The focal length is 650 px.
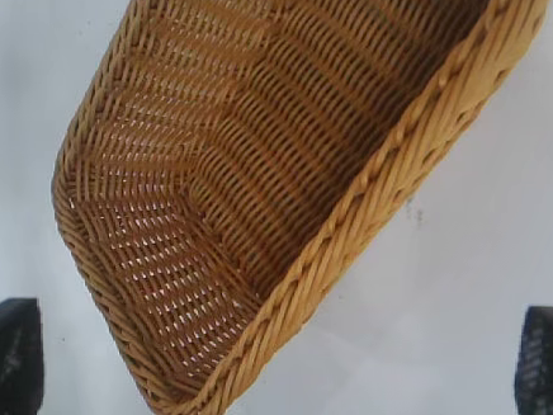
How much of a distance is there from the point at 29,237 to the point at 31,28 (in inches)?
7.22

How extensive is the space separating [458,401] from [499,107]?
0.135 m

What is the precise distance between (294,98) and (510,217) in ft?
0.454

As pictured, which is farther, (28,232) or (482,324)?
(28,232)

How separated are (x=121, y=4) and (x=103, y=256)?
215 millimetres

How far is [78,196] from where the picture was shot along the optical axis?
1.237 ft

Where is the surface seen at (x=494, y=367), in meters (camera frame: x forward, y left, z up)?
(0.291, -0.096, -0.070)

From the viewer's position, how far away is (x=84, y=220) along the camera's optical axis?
1.223ft

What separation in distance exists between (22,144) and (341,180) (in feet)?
1.163

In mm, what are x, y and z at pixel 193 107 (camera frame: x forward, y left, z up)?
(394, 51, 61)

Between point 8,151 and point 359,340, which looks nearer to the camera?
point 359,340

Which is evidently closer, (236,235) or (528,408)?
(528,408)

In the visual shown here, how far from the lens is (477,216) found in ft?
0.979

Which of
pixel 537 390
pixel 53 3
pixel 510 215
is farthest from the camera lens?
pixel 53 3

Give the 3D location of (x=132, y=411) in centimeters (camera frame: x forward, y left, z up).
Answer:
(48.0, 10.4, -14.7)

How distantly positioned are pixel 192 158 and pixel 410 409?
19.9 cm

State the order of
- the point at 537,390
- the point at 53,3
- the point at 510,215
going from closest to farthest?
1. the point at 537,390
2. the point at 510,215
3. the point at 53,3

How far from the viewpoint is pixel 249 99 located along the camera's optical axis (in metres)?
0.389

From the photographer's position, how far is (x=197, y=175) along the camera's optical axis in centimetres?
41.5

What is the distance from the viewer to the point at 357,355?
342mm

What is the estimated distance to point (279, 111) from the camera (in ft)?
1.224

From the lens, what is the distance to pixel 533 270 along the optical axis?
0.282 metres

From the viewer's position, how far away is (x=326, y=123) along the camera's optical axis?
0.353 meters
